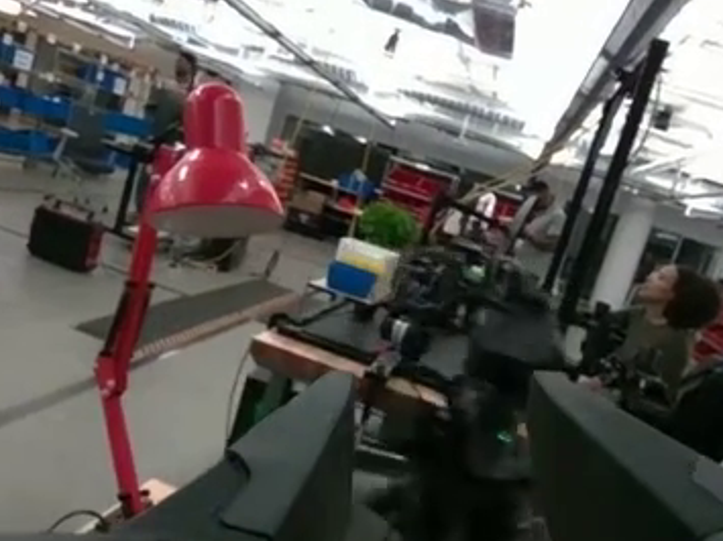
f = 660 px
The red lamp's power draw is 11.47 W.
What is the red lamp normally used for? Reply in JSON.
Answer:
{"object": "red lamp", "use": "lighting up a work area"}
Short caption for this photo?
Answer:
Gripper's view of a busy robotics workshop
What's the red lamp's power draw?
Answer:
11.47 W
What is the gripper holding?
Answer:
The gripper isn't holding anything.
Can you tell how far the red desk lamp at x=176, y=184 is from the camera? [feet]
Answer:
1.9 feet
whether the surface at x=634, y=511 is farther from the viewer than the surface at x=51, y=403
Return a boolean.
Answer:
false
Compare the depth of the surface at x=125, y=454 and the surface at x=387, y=401; which is closer to the camera?
Answer:
the surface at x=125, y=454
